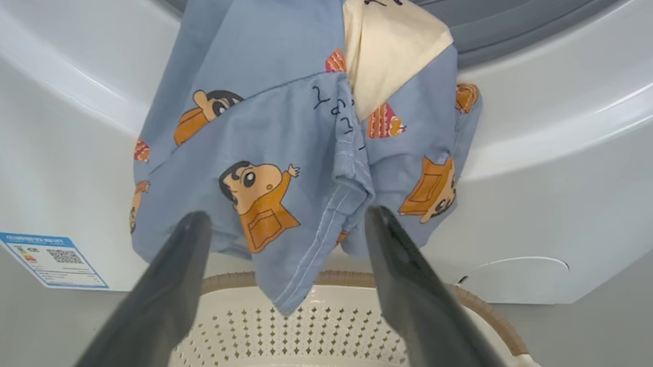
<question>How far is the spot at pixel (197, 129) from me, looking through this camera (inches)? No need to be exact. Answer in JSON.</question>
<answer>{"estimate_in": 7}</answer>
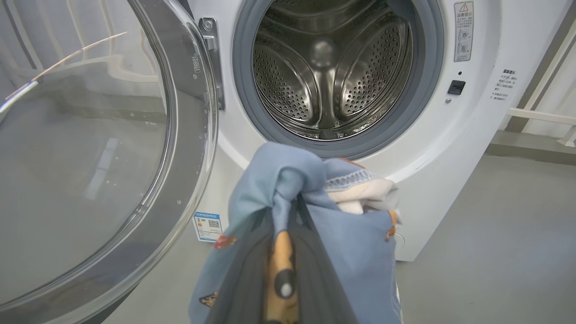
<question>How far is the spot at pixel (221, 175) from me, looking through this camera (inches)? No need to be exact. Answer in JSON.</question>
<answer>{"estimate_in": 17}</answer>
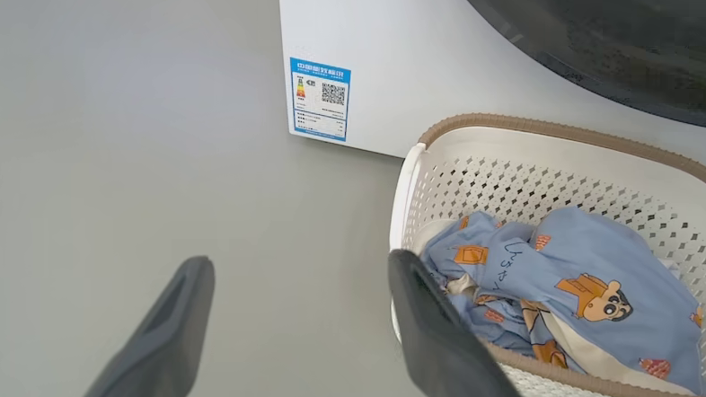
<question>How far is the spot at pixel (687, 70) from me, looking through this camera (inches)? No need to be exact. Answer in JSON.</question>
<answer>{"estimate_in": 12}</answer>
